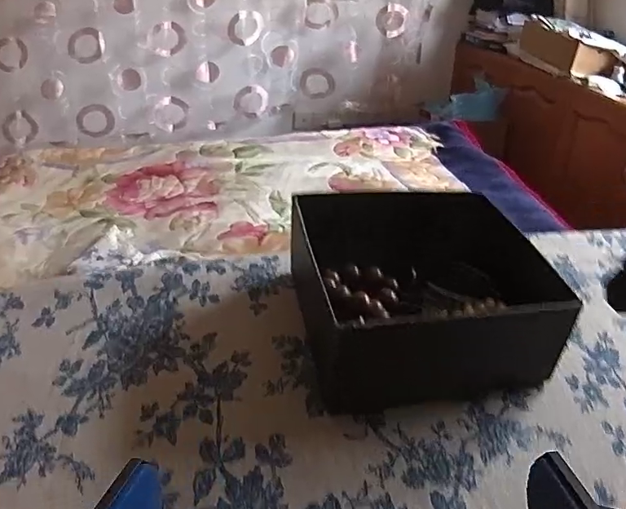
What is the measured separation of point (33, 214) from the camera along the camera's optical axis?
1005 mm

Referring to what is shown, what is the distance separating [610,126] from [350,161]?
0.891 m

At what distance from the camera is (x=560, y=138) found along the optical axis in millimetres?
1639

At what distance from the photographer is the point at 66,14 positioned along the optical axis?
1645mm

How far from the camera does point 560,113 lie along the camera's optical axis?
5.309 feet

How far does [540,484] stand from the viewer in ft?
0.287

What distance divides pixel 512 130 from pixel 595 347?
182.6cm

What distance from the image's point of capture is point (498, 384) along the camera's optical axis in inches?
9.49

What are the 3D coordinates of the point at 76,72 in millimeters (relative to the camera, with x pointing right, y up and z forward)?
(-951, 758, 1774)

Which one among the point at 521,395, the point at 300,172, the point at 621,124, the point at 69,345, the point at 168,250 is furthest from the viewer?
the point at 621,124

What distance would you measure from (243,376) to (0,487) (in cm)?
13.9

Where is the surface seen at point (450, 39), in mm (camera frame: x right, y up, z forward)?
(617, 1022, 2138)

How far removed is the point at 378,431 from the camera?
0.739 ft

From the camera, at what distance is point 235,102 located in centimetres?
205.8

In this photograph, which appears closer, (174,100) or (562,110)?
(562,110)

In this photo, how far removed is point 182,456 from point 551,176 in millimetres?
1819

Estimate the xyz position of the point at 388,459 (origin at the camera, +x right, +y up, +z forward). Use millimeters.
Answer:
(34, -92, 211)

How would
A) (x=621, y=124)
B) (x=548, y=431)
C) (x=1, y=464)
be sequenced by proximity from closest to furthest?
(x=1, y=464), (x=548, y=431), (x=621, y=124)

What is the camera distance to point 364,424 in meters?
0.228

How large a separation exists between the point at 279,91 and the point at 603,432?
6.733 ft

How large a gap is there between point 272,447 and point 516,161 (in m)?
1.934

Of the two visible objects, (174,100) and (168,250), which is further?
(174,100)

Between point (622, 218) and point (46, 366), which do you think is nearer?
point (46, 366)
